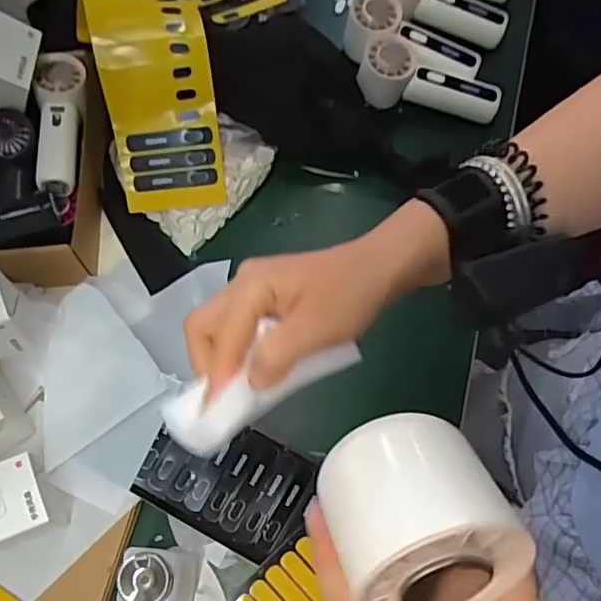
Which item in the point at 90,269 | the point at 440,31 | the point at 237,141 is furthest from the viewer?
the point at 440,31

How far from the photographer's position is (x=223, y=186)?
65.8 centimetres

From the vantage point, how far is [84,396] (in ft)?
1.776

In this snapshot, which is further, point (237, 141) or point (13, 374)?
point (237, 141)

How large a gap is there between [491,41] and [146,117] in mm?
406

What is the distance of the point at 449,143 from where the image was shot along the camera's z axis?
716 millimetres

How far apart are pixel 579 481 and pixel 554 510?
0.100 feet

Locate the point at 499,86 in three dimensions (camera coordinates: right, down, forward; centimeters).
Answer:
(21.0, -22.0, 72.2)

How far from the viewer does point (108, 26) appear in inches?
23.53

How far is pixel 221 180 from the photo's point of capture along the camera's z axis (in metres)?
0.655

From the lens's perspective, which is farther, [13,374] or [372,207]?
[372,207]

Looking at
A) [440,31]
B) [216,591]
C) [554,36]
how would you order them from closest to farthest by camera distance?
1. [216,591]
2. [440,31]
3. [554,36]

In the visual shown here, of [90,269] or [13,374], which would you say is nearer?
[13,374]

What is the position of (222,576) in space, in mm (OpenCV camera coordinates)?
(-73, 258, 506)

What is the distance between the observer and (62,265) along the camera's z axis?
594mm

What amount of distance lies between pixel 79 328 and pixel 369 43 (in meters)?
0.433

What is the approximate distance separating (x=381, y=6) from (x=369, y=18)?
24mm

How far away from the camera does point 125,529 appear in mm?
505

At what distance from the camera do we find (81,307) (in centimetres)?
57.2

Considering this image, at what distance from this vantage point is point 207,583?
0.502m

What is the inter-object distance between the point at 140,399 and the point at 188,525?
12.8 cm

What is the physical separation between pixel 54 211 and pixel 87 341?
0.136m

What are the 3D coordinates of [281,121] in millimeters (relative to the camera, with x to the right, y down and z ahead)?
(-25, -179, 672)
